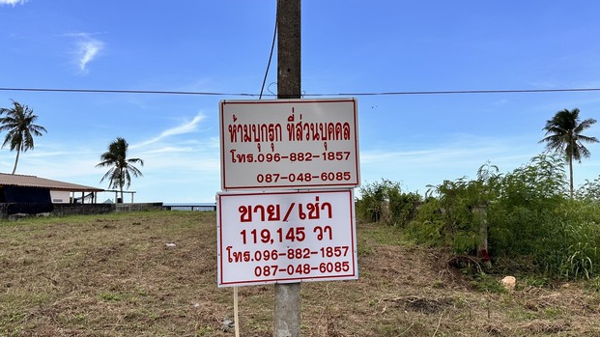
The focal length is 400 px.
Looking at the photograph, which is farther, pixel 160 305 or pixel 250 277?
pixel 160 305

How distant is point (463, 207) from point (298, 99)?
17.8ft

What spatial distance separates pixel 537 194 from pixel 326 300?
4470 mm

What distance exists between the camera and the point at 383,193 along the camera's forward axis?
15077 millimetres

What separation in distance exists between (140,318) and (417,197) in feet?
31.8

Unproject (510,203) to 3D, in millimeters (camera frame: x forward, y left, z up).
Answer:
(7095, -3708, -612)

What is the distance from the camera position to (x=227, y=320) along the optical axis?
4.49 m

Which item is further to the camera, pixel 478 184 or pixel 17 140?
pixel 17 140

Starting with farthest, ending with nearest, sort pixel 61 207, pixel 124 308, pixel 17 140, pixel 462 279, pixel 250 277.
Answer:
pixel 17 140, pixel 61 207, pixel 462 279, pixel 124 308, pixel 250 277

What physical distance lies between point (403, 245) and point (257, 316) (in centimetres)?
559

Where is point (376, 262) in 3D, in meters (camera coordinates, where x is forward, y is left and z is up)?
(7.70, -1.45, -1.78)

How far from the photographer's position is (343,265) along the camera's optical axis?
2497 mm

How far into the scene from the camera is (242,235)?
2.44 metres

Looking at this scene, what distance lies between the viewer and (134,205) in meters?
28.8

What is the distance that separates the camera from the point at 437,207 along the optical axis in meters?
7.57

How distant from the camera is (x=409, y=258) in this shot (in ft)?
26.6

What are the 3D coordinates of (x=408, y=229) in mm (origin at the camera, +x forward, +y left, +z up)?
(11094, -2973, -1671)

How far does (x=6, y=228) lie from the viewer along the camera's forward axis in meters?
13.2

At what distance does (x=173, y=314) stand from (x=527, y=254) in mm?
6033

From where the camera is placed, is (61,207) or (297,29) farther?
(61,207)

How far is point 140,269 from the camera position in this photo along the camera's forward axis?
7089 millimetres

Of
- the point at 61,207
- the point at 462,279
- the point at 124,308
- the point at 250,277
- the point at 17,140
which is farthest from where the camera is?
the point at 17,140

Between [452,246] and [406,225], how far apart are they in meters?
5.11
